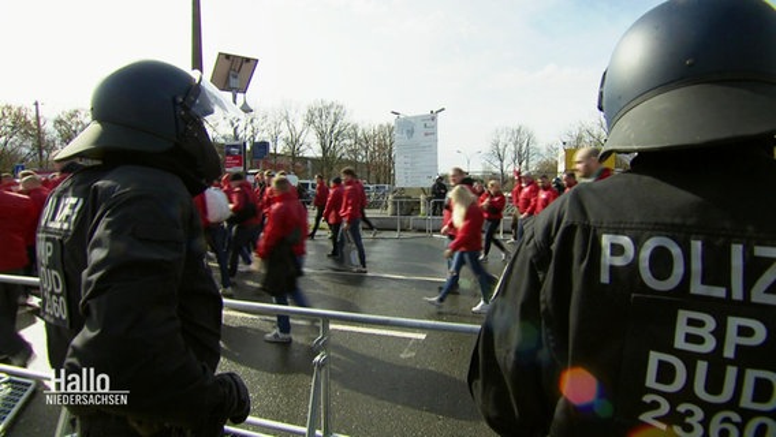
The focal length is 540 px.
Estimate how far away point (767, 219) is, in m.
0.960
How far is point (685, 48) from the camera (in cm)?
104.0
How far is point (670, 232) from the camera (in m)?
1.000
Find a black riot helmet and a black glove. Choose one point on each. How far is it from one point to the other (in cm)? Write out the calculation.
Black riot helmet: at (152, 118), depth ≈ 129.9 cm
Black glove: at (234, 396), depth ≈ 127.3 cm
Difference in the image plane ≈ 69.5 cm
Depth difference = 129.9 - 127.3 = 2.6 cm
Distance = sqrt(difference in the image plane^2 + depth difference^2) = sqrt(69.5^2 + 2.6^2) = 69.5 cm
